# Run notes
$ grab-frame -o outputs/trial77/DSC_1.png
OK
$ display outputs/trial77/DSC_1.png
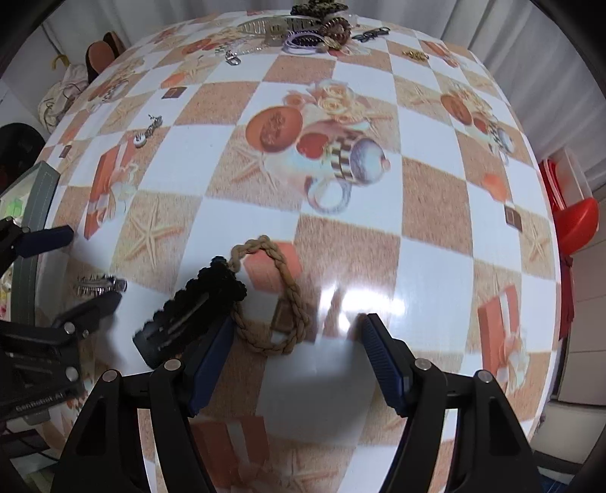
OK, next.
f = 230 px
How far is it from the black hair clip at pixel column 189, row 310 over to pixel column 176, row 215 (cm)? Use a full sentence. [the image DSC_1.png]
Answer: The black hair clip at pixel column 189, row 310 and pixel column 176, row 215 are 6.5 cm apart.
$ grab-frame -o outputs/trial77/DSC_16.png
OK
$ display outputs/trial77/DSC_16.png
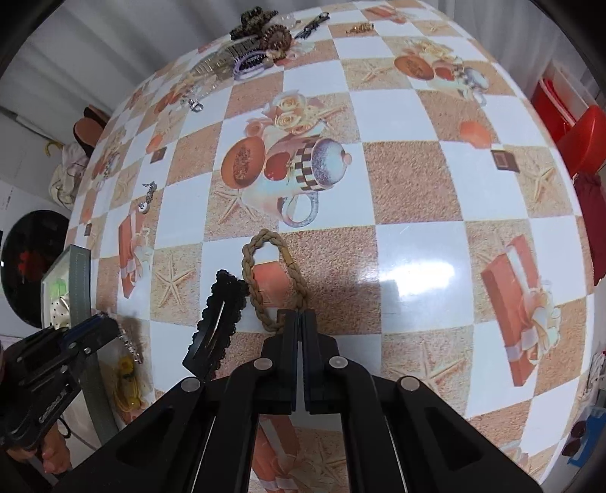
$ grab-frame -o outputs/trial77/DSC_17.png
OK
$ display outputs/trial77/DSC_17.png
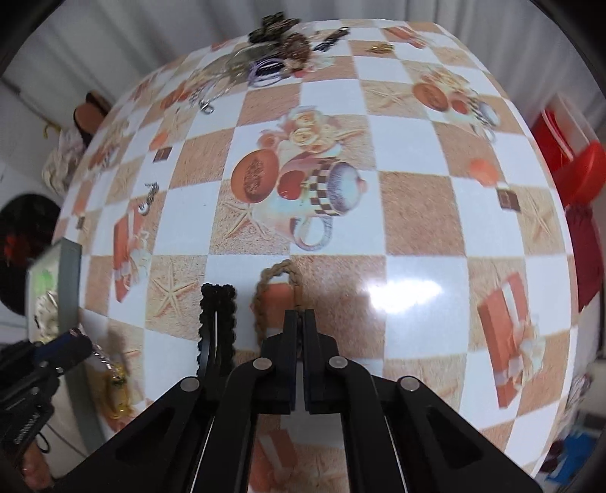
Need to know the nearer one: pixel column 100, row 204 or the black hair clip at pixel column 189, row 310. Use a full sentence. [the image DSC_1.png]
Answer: Out of pixel column 100, row 204 and the black hair clip at pixel column 189, row 310, closest to the camera is the black hair clip at pixel column 189, row 310.
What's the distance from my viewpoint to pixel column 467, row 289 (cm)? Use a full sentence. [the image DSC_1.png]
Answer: Along the camera's viewing axis, pixel column 467, row 289 is 12.7 cm out.
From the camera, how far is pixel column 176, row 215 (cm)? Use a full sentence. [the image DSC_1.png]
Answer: Along the camera's viewing axis, pixel column 176, row 215 is 13.9 cm out.
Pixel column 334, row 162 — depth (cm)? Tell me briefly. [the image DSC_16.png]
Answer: The depth of pixel column 334, row 162 is 15.7 cm.
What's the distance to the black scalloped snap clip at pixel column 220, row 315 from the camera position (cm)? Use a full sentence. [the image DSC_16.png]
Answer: The black scalloped snap clip at pixel column 220, row 315 appears at a camera distance of 14.5 cm.
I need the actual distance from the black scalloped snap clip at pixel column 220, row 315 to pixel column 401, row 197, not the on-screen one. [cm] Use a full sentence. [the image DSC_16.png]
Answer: A straight line from the black scalloped snap clip at pixel column 220, row 315 to pixel column 401, row 197 would be 14.3 cm long.
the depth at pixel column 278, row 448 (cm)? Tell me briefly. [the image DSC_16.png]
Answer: Pixel column 278, row 448 is at a depth of 12.7 cm.
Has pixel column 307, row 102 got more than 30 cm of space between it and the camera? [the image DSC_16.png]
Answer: no
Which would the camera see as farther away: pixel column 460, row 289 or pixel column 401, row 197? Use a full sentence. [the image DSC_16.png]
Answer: Seen from the camera, of pixel column 460, row 289 and pixel column 401, row 197 the further one is pixel column 401, row 197.
